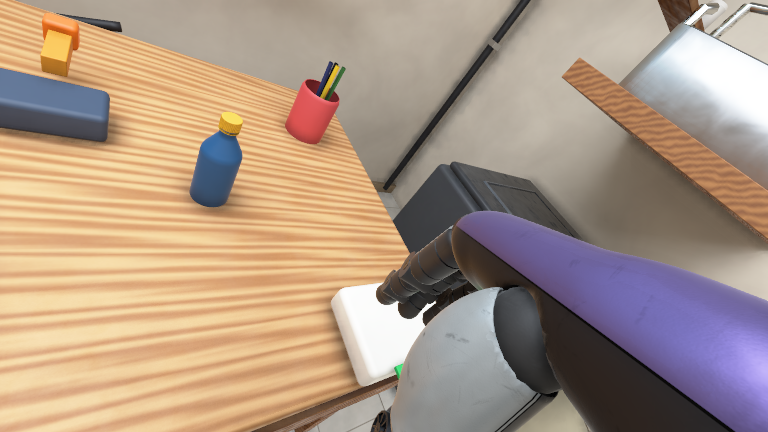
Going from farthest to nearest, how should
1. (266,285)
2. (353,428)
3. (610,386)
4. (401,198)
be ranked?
(401,198), (353,428), (266,285), (610,386)

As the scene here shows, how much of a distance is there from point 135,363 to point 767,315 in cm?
52.2

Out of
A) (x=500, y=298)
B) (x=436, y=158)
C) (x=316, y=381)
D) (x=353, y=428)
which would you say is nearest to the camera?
(x=500, y=298)

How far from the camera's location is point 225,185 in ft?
1.84

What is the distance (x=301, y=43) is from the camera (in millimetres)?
1379

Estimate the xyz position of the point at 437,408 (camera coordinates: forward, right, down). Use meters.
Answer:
(0.123, 0.021, 0.075)

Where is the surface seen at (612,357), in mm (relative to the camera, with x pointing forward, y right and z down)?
(81, 59, 36)

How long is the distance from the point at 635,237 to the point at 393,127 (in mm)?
1369

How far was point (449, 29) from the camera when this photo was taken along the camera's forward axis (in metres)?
1.62

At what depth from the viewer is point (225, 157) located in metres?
0.52

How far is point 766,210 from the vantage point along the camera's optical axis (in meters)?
0.60

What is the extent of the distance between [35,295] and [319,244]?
40.7cm

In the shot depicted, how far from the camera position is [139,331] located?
1.333 ft

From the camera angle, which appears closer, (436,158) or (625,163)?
(625,163)

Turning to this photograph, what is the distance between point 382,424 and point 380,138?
6.475 ft

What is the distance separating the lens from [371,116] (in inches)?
73.12

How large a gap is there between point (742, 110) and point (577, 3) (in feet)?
3.89

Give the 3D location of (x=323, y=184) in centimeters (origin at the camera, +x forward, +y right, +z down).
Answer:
(81.7, -15.7, -8.2)

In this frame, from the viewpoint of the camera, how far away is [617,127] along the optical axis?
1398 mm

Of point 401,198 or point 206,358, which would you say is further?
point 401,198

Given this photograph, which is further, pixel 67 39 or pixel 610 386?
pixel 67 39

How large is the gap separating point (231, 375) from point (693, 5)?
1.37 m

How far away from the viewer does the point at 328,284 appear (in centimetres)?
61.5
